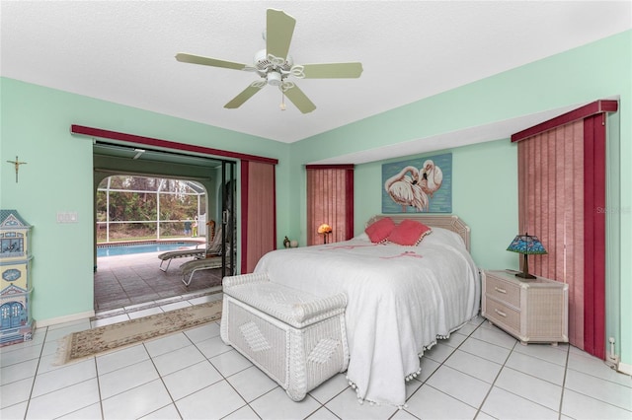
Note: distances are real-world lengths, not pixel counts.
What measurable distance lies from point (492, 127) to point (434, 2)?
161 cm

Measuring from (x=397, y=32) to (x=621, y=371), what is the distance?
3167mm

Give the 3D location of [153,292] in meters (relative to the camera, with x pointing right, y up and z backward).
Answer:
(-2.63, -1.33, -4.26)

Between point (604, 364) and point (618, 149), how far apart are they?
1764 millimetres

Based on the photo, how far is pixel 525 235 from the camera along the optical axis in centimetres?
269

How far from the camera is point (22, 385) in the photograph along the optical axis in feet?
6.38

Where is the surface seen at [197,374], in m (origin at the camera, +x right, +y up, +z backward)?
(-0.95, -1.32, -2.11)

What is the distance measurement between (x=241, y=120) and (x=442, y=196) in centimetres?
321

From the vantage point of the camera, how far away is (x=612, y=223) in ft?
7.16

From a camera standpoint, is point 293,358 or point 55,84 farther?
point 55,84

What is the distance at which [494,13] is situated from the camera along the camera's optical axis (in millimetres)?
1864

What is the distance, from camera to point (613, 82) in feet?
6.85

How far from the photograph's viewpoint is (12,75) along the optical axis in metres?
2.71

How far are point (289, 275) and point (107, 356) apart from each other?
1768 millimetres

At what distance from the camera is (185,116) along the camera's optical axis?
12.6ft

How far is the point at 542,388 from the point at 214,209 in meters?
8.07

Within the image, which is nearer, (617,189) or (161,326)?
(617,189)

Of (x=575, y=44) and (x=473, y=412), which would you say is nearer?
(x=473, y=412)

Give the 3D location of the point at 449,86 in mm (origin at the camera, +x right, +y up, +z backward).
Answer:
(1489, 1380, -2930)

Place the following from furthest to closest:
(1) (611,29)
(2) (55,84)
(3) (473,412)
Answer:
(2) (55,84), (1) (611,29), (3) (473,412)

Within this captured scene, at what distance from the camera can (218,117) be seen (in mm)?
3906

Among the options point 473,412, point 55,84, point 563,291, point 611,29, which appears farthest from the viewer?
point 55,84

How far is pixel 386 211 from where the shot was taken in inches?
176
